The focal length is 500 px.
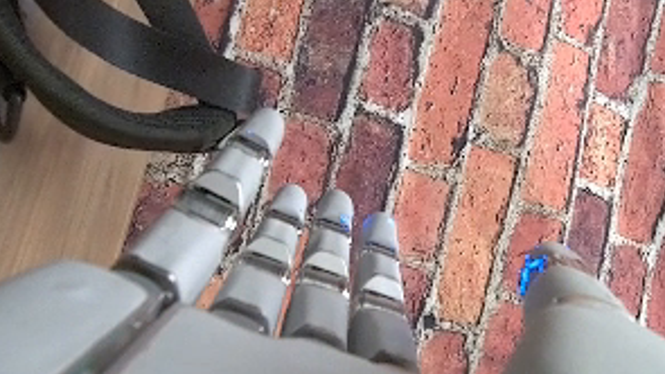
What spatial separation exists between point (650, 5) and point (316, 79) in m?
0.42

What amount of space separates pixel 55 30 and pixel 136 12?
0.08 m

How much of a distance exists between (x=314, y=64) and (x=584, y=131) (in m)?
0.33

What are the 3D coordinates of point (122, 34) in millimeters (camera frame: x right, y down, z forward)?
(-103, -69, 261)

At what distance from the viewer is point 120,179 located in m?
0.45

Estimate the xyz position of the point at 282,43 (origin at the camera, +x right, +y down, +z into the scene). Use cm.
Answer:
(-5.1, -13.9, 54.7)

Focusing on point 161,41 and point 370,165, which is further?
point 370,165

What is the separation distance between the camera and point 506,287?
55.5cm

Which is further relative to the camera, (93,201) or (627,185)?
(627,185)

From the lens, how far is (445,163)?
0.56m

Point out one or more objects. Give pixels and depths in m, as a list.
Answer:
- strap (98, 25): 0.251 m

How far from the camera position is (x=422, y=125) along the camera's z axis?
0.56m

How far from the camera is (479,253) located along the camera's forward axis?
554 mm

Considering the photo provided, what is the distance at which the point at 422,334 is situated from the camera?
54.7 cm

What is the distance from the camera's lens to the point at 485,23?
56.5 centimetres

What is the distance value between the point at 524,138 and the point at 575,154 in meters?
0.07

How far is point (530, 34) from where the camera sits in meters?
0.57

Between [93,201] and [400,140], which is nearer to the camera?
[93,201]
